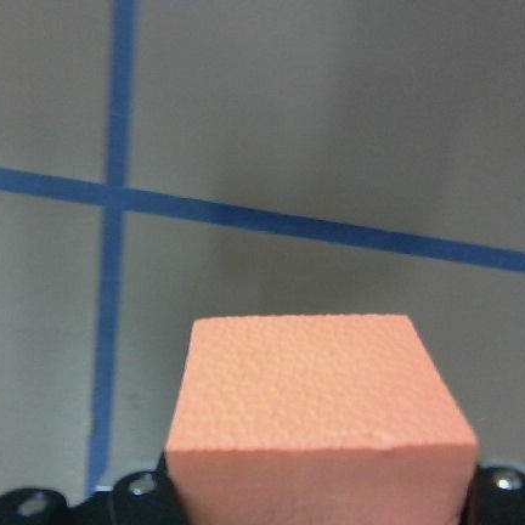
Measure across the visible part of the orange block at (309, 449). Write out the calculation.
Actual size ~ 5.9 cm
Edges: (167, 449), (475, 449)
Apparent size = 475 - 167 = 308 px
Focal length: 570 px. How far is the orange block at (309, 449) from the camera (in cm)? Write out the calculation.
Distance = focal length * actual size / apparent size = 570 * 5.9 / 308 = 10.9 cm
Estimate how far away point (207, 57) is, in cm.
23.7
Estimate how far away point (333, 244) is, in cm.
26.0
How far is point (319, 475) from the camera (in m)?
0.11
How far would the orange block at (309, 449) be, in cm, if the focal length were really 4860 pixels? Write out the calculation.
Distance = focal length * actual size / apparent size = 4860 * 5.9 / 308 = 93.1 cm
